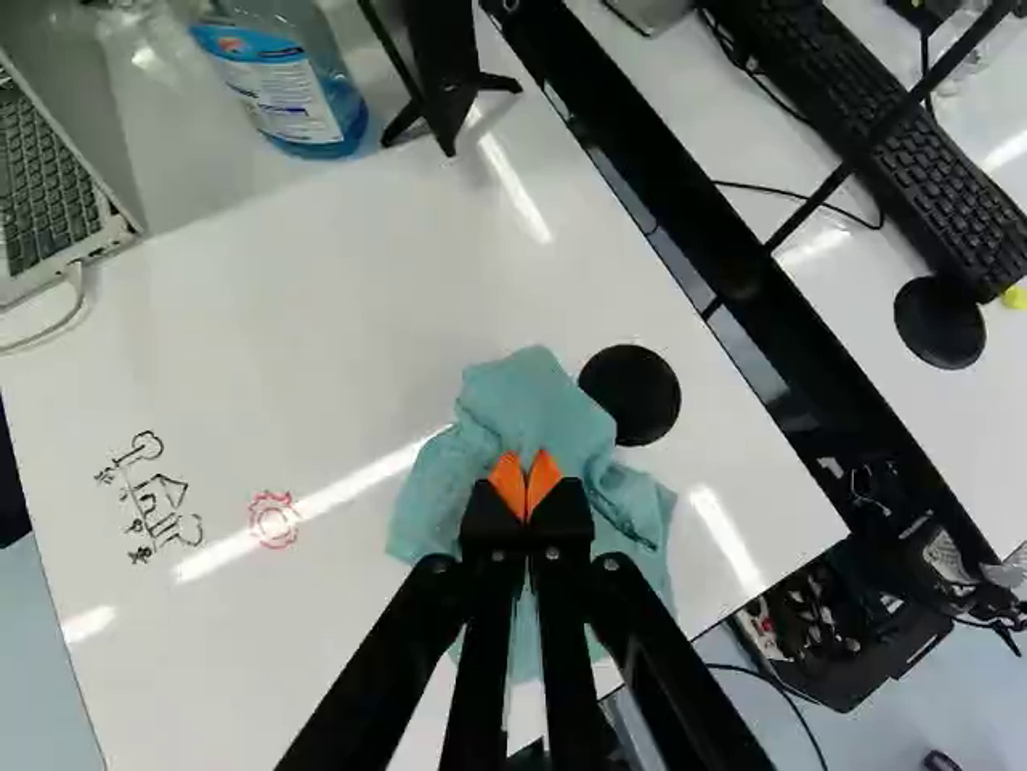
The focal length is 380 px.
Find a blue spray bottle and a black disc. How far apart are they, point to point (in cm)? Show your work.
Blue spray bottle: pixel (289, 82), depth ≈ 30.6 cm
Black disc: pixel (629, 397), depth ≈ 33.0 cm
Gap across the image ≈ 38.1 cm
Depth gap = 33.0 - 30.6 = 2.4 cm
Straight-line distance = √(gap across the image² + depth gap²) = √(38.1² + 2.4²) = 38.2 cm
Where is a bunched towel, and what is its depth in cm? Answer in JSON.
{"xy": [523, 400], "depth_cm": 20.1}
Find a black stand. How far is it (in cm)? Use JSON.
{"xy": [443, 71], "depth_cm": 28.8}
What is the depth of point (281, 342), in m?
0.342
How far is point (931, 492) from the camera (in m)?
0.329
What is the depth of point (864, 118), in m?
0.356
